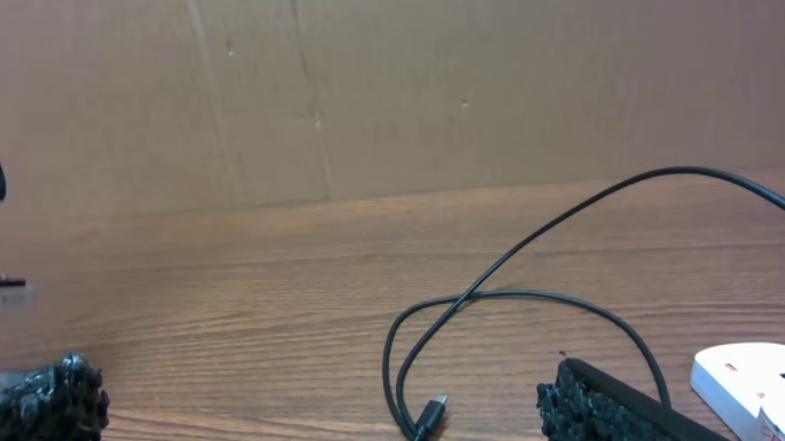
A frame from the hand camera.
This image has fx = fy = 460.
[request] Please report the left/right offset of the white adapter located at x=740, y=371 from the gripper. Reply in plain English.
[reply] For the white adapter located at x=740, y=371: 0.237 metres to the right.
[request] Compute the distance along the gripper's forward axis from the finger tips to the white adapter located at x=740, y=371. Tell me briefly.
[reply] Looks like 0.133 metres.
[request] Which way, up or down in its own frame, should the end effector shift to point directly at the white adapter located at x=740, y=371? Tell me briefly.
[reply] It's down.
